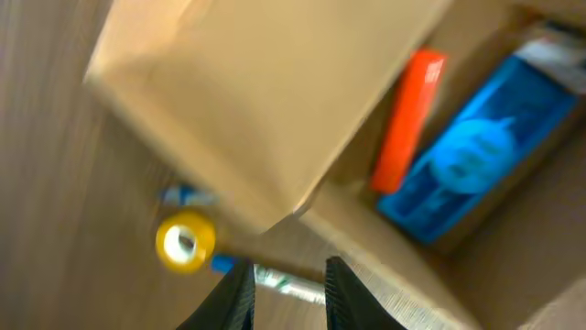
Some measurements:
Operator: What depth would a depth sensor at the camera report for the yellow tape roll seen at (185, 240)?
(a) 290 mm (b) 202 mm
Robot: a
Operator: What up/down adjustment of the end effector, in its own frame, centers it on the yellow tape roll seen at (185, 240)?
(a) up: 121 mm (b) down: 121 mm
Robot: b
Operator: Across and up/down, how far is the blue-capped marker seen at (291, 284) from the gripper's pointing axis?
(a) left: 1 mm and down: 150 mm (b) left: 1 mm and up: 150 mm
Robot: a
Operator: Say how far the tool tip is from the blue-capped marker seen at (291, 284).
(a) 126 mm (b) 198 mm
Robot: b
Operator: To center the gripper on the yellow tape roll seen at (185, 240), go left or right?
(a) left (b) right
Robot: a
